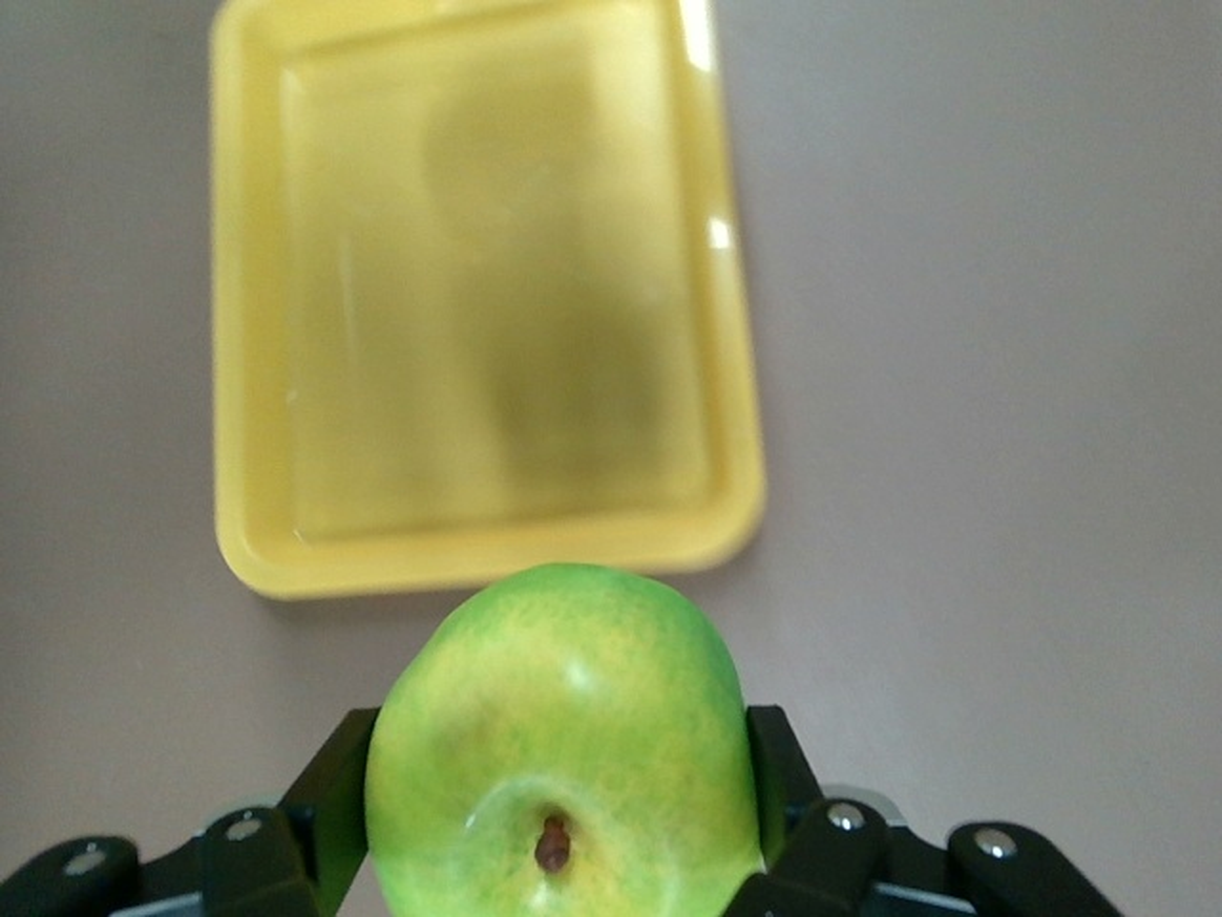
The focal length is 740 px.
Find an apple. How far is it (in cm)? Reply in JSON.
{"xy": [558, 772], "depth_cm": 12.5}
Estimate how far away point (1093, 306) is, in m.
0.34
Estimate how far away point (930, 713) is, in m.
0.33
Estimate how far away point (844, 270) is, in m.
0.36
